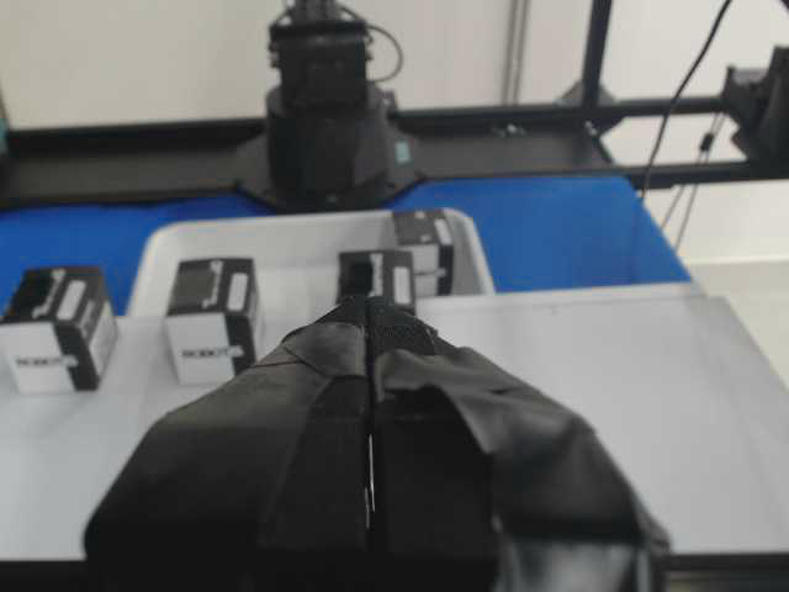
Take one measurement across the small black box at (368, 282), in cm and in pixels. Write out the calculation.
Real size ≈ 4.3 cm
Opposite edges: (339, 282), (413, 282)
Size in the image = 413 − 339 = 74 px
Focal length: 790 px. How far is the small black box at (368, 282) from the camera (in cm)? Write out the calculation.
Depth = focal length × real size ÷ size in the image = 790 × 4.3 ÷ 74 = 45.9 cm
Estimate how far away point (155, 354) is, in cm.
49.6
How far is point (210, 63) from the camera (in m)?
1.513
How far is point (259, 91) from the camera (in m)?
1.554
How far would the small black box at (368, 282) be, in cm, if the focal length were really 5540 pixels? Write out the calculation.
Depth = focal length × real size ÷ size in the image = 5540 × 4.3 ÷ 74 = 321.9 cm
